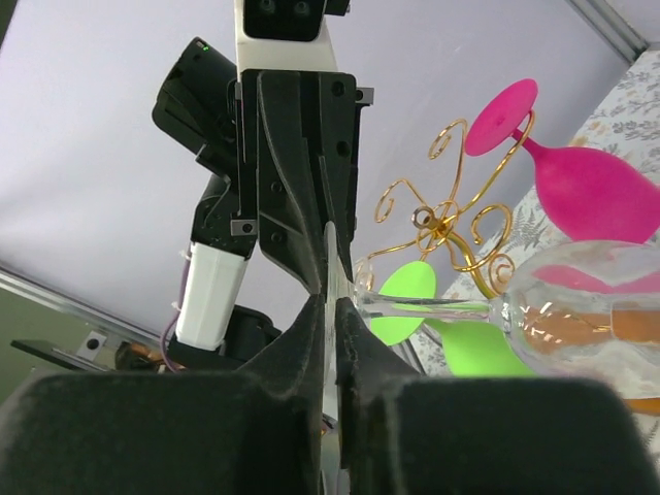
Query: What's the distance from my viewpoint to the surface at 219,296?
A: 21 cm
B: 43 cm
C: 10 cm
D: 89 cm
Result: B
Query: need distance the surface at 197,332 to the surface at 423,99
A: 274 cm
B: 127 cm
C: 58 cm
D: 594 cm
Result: C
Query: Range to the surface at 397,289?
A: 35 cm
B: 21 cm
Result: A
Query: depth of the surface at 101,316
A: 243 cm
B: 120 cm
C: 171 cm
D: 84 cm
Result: D
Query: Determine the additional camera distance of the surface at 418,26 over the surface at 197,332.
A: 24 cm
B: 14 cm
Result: A
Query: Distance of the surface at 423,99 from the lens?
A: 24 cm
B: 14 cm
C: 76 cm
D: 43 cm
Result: C
